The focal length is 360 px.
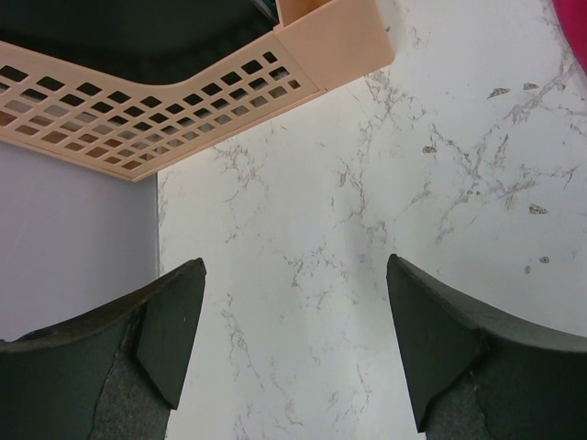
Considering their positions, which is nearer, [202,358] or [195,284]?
[195,284]

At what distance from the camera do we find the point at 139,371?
8.8 centimetres

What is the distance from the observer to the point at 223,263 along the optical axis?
0.349 metres

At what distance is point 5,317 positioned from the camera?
0.978 feet

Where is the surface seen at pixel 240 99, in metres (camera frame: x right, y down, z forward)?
(-0.052, -0.109, 0.321)

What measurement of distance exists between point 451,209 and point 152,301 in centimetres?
22.8

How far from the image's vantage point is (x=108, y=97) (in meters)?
0.287

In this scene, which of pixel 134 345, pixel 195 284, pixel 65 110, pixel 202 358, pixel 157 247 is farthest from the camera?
pixel 157 247

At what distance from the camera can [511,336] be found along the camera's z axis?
0.227 ft

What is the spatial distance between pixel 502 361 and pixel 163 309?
8.5 centimetres

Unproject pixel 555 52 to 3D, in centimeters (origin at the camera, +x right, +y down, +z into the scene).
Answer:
(18.1, -11.9, 25.1)

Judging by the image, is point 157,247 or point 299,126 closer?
point 299,126

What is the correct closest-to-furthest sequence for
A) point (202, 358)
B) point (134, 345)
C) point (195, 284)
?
1. point (134, 345)
2. point (195, 284)
3. point (202, 358)

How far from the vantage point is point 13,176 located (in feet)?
1.068

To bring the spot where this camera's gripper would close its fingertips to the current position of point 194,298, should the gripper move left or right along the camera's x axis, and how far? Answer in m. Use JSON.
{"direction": "left", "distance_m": 0.037}

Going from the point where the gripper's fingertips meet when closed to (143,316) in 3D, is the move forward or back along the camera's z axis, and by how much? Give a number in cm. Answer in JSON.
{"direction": "back", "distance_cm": 6.0}

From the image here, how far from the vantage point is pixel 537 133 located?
247 mm

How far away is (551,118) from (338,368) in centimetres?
23.7

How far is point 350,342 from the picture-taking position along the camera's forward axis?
0.280 metres

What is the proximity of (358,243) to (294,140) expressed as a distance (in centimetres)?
11.6

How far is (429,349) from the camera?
101 mm

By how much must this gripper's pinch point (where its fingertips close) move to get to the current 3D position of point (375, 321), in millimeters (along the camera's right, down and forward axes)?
(60, 58, 125)

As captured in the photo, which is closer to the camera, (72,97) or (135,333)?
(135,333)

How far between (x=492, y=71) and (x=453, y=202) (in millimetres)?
103

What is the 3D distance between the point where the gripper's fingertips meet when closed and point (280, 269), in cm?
17.3

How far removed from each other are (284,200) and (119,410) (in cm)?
26.1

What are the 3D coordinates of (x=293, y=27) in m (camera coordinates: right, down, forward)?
(-0.004, -0.136, 0.250)
